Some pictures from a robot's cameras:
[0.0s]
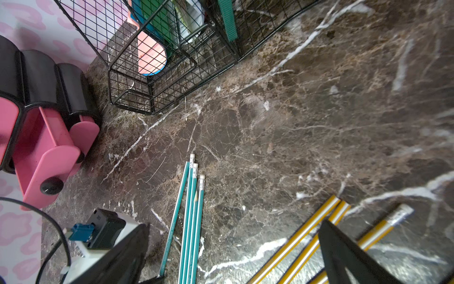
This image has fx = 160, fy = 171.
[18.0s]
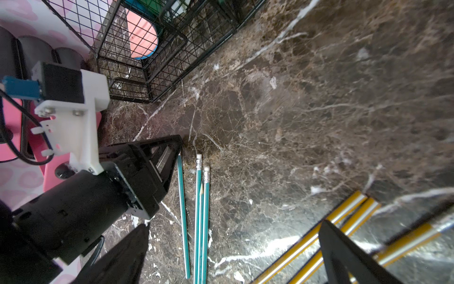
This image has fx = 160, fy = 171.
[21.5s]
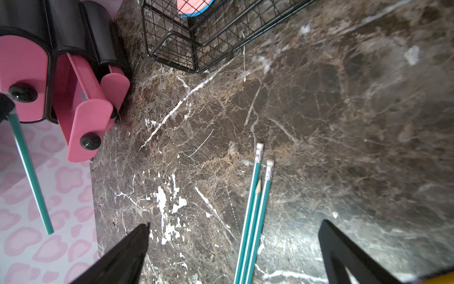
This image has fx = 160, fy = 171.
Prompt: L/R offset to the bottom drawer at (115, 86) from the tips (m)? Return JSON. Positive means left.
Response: {"left_m": 0.236}

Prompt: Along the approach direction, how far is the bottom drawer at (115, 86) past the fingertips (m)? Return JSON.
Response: {"value_m": 0.283}

